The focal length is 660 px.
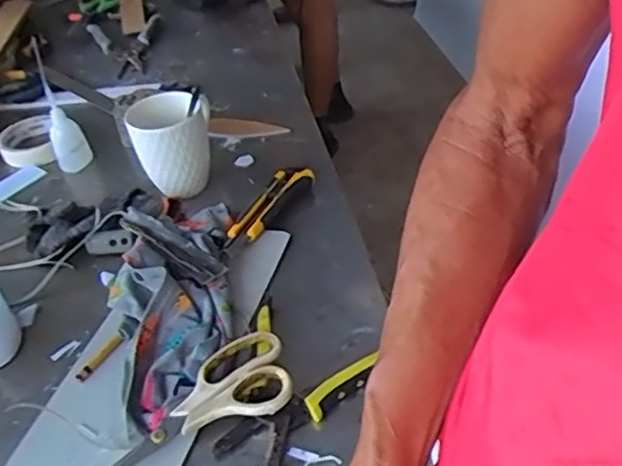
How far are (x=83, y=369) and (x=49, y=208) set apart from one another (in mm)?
252

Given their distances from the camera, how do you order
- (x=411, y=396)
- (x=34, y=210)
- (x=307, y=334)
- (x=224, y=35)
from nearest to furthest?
1. (x=411, y=396)
2. (x=307, y=334)
3. (x=34, y=210)
4. (x=224, y=35)

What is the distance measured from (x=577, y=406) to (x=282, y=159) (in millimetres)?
612

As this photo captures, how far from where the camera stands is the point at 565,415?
0.790ft

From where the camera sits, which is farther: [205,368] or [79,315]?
[79,315]

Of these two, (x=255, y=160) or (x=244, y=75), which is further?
(x=244, y=75)

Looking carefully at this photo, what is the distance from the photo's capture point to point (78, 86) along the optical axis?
3.257ft

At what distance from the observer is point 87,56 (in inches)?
43.01

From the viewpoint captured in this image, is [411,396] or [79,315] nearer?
[411,396]

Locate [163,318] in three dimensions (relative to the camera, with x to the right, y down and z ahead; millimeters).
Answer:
(-129, 75, 588)

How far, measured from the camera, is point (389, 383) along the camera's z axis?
0.362m

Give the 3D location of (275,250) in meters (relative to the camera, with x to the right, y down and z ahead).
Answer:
(-0.036, 0.018, 0.677)

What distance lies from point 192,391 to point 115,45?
0.748 m

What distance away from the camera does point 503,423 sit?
0.267 meters

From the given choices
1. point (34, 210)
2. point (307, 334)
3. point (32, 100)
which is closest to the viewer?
point (307, 334)

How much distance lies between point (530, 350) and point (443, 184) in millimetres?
151

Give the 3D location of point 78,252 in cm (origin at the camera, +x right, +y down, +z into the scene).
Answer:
(-23.9, 2.0, 69.1)

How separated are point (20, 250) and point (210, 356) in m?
0.295

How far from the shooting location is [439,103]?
7.979ft

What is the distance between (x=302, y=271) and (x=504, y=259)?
29.9cm

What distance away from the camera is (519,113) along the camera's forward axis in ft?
1.217

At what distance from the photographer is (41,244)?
0.709m

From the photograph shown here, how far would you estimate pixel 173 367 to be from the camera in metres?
0.557
